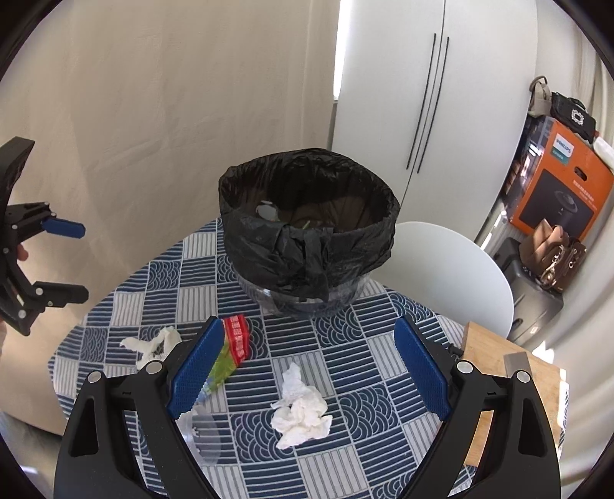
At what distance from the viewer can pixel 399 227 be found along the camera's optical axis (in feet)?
1.62

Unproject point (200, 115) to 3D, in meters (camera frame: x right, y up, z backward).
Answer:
(-0.303, 0.399, -0.542)

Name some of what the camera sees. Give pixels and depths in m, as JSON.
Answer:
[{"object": "white chair", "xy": [449, 269], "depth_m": 0.466}, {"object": "wrapper", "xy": [232, 346], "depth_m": 0.279}]

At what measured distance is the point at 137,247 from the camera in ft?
1.82

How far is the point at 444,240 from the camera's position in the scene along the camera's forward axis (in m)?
0.46

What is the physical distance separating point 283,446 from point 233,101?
2.761ft

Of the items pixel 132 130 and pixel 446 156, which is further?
pixel 446 156

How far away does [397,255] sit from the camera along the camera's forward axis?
509mm

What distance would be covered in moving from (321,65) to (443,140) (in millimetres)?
697

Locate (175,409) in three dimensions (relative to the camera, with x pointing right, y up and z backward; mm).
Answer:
(-45, -53, -59)

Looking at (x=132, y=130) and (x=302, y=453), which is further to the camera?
(x=132, y=130)

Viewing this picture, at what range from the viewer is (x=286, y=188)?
41.9 centimetres

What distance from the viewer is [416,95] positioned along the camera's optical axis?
0.87m

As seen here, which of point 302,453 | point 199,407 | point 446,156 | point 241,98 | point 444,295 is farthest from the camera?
point 446,156

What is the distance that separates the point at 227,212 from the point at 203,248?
0.851ft

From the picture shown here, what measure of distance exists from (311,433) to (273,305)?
7.34 inches

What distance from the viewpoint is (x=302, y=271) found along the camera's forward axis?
8.68 inches

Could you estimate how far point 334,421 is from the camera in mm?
253
